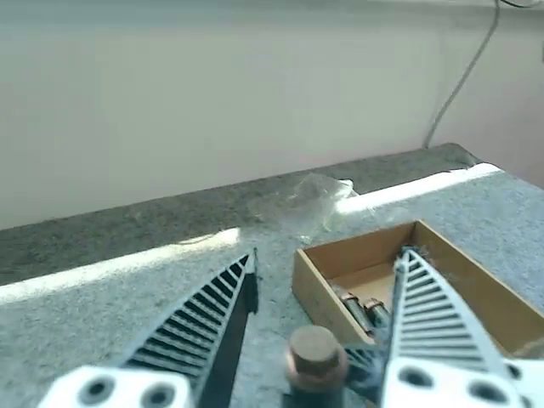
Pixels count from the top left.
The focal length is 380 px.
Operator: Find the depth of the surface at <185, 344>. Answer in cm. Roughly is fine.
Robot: The camera is 9 cm from the surface at <185, 344>.
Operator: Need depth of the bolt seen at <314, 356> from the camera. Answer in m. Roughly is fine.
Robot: The depth is 0.12 m.
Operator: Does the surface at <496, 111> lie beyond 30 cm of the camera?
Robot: Yes.
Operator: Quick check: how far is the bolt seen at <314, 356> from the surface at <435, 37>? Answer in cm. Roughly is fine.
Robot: approx 60 cm
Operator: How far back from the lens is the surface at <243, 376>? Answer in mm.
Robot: The camera is 293 mm from the surface at <243, 376>.
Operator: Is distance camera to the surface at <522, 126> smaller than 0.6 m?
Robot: No.
